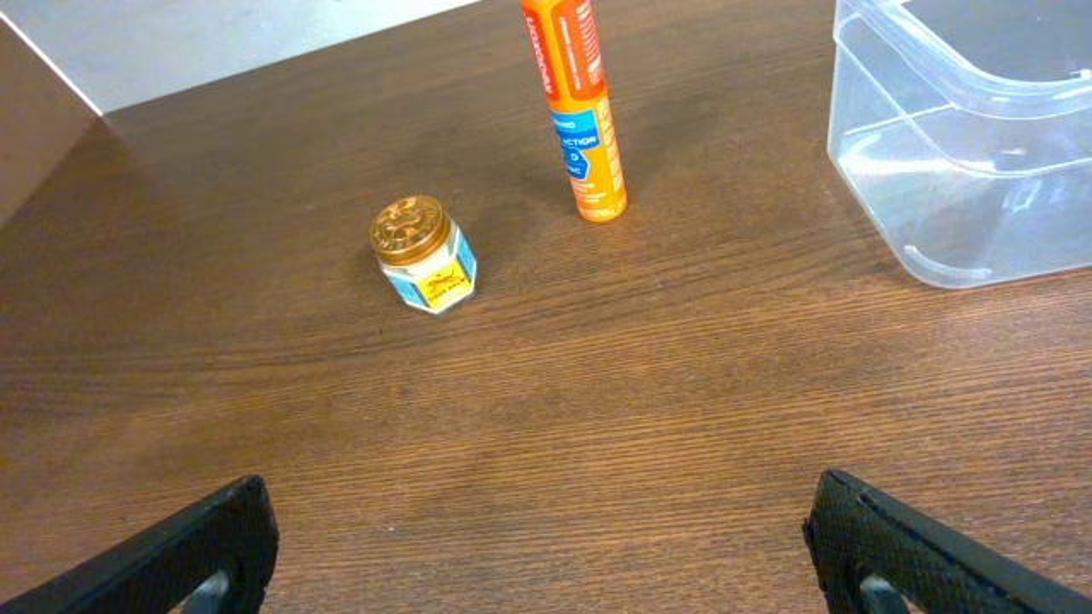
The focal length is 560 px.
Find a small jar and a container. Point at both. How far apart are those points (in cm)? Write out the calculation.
Small jar: at (418, 241), depth ≈ 26.1 cm
Container: at (589, 167), depth ≈ 27.8 cm
Gap across the image ≈ 9.0 cm
Depth gap = 27.8 - 26.1 = 1.7 cm
Straight-line distance = sqrt(gap across the image^2 + depth gap^2) = sqrt(9.0^2 + 1.7^2) = 9.2 cm
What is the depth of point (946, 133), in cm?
17.5
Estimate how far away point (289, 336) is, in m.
0.31
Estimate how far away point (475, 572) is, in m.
0.21
